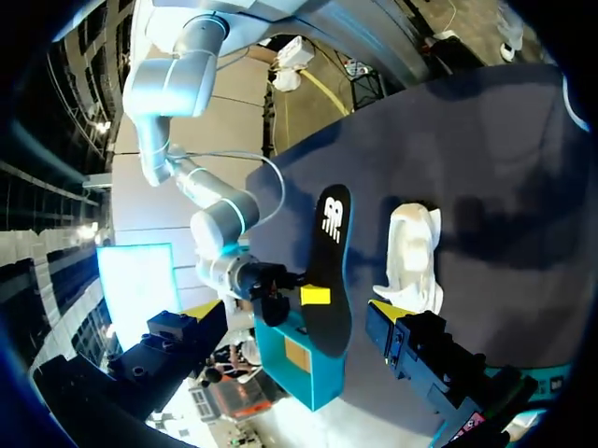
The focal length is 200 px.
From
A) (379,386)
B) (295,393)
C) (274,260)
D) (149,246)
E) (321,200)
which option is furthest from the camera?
(149,246)

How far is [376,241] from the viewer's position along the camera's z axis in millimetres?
456

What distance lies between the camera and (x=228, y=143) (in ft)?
6.87

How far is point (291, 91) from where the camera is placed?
199.1 cm

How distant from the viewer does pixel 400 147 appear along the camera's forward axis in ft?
1.26

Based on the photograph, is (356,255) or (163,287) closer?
(356,255)

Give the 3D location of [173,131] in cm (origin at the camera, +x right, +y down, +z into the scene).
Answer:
(-135.5, -106.5, 165.2)

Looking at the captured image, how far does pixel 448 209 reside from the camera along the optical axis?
1.011 feet

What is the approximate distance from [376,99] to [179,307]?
1.94 m

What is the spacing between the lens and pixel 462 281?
0.28 meters

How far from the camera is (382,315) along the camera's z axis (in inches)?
3.30

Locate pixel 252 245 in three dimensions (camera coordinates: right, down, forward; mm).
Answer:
(-239, 88, 1037)

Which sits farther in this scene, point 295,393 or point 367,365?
point 295,393

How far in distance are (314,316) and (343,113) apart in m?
1.62

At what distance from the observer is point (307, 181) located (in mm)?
652

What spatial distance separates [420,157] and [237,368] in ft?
7.84

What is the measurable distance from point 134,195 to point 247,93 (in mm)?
1881

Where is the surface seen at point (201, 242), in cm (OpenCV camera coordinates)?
(-22.4, 3.2, 42.1)

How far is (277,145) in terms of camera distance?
2.26 m

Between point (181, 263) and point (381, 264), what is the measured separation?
210.9cm

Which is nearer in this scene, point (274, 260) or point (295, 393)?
point (295, 393)

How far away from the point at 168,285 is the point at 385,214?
4.884ft

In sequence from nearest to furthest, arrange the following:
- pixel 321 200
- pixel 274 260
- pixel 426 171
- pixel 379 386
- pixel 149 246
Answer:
pixel 321 200
pixel 426 171
pixel 379 386
pixel 274 260
pixel 149 246
